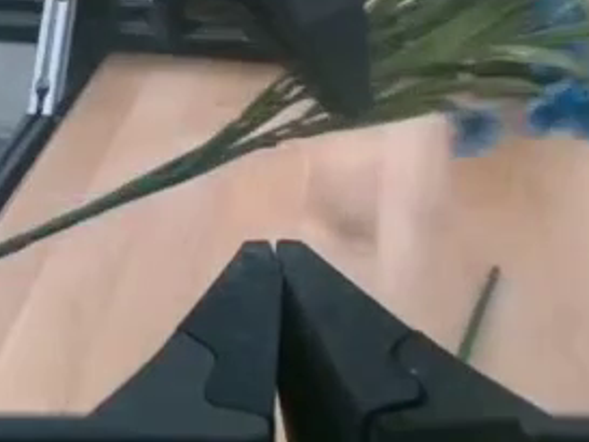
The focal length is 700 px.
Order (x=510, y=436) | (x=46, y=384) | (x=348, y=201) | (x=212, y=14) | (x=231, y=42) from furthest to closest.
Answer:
(x=231, y=42) > (x=348, y=201) > (x=46, y=384) > (x=212, y=14) > (x=510, y=436)

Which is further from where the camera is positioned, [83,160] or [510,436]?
[83,160]

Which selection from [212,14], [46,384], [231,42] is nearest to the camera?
[212,14]

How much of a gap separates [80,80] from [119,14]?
7.8 centimetres

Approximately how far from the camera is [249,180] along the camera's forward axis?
464 mm

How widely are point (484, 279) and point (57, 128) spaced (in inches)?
12.35

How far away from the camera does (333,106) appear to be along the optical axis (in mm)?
248

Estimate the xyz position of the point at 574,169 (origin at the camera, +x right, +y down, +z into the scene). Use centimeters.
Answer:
(18.4, -3.6, 48.8)

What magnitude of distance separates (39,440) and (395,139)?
1.587 feet

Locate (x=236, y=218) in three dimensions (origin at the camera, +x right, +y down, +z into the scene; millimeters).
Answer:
(-37, -2, 434)

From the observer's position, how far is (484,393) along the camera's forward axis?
66mm

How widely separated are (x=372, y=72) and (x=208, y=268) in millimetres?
188

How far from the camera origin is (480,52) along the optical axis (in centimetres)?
24.6

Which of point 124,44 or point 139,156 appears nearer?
point 139,156

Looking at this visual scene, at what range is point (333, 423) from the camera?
75 mm

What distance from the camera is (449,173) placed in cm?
47.8

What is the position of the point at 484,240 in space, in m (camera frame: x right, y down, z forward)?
(0.110, 0.010, 0.430)

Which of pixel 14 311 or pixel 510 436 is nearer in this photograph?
pixel 510 436

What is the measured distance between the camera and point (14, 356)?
0.345 m

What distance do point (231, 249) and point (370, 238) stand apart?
3.24 inches

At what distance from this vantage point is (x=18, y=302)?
373 mm

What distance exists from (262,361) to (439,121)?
0.474 meters

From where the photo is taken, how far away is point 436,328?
37.8 centimetres
